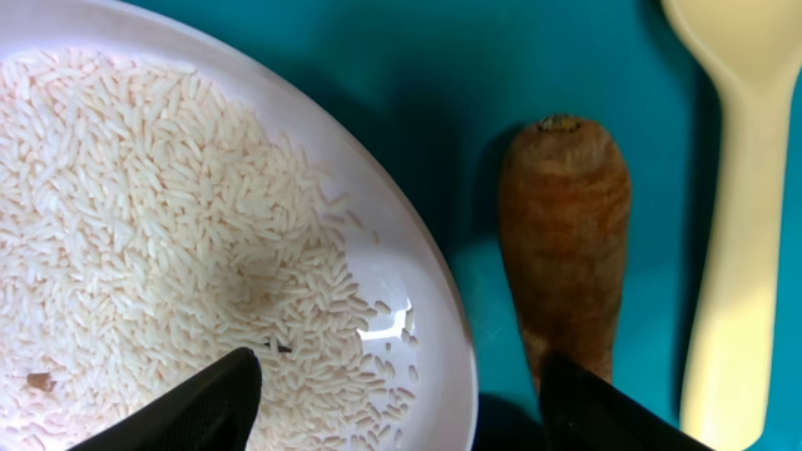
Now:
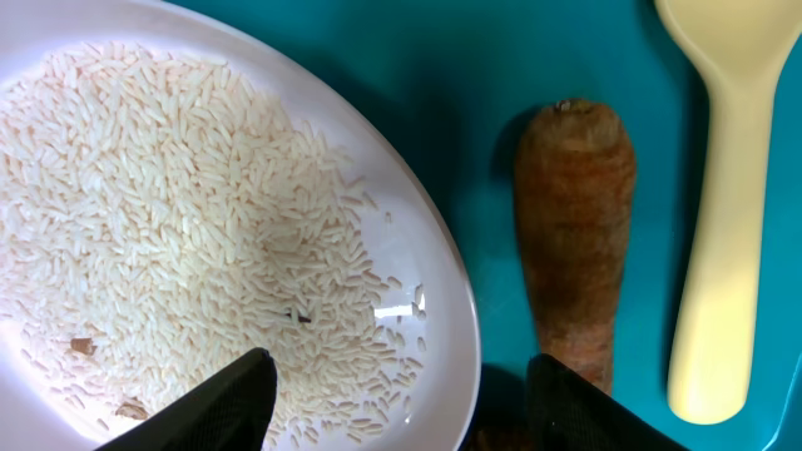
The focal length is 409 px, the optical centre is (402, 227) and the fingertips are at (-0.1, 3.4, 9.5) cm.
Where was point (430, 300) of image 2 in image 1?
[421, 326]
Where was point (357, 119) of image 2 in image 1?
[339, 132]
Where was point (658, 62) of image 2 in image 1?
[664, 67]
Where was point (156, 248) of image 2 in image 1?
[119, 274]
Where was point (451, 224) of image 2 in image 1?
[443, 246]
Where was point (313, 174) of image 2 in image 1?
[292, 191]
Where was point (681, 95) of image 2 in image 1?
[688, 105]
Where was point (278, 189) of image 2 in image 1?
[254, 208]
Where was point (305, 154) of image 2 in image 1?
[282, 170]
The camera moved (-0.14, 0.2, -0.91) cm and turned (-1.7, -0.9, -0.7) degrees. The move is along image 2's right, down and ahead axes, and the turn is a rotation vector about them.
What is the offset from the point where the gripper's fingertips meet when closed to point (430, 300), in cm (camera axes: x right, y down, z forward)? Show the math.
Match in image 1: (421, 326)
Lens distortion: small
Without the rotation = (421, 326) rotated by (1.7, 0.9, 0.7) degrees = (426, 314)
Disparity in y = 314 - 300 = 14 px
Pixels from centre = 314 - 227 = 87 px
Depth = (focal length · move down - pixels from centre · move ahead) / disparity = (409 · 0.2 - 87 · (-0.91)) / 14 = (81.8 - (-79.17)) / 14 = 160.97 / 14 = 11.5 cm
Right of the camera = (x - centre x) · depth / focal length = (430 - 402) · 11.5 / 409 = 0.8 cm
Down from the camera = (y - centre y) · depth / focal length = (300 - 227) · 11.5 / 409 = 2.1 cm
From the fingertips = (right, down, depth) - fingertips = (0.8, 2.1, 11.5) - (-0.1, 3.4, 9.5) = (0.9, -1.3, 2.0) cm
Between the fingers? no
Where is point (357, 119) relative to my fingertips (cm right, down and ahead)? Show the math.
Match in image 1: (339, 132)
Lens distortion: small
Without the rotation = (339, 132) rotated by (1.7, 0.9, 0.7) degrees = (346, 119)
Disparity in x = 346 - 357 = -11 px
Pixels from centre = 346 - 402 = -56 px
Depth = (focal length · move right - pixels from centre · move ahead) / disparity = (409 · (-0.14) - (-56) · (-0.91)) / (-11) = (-57.26 - 50.96) / (-11) = -108.22 / (-11) = 9.8 cm
Right of the camera = (x - centre x) · depth / focal length = (357 - 402) · 9.8 / 409 = -1.1 cm
Down from the camera = (y - centre y) · depth / focal length = (119 - 227) · 9.8 / 409 = -2.6 cm
From the fingertips = (right, down, depth) - fingertips = (-1.1, -2.6, 9.8) - (-0.1, 3.4, 9.5) = (-1.0, -6.0, 0.3) cm
Between the fingers? no
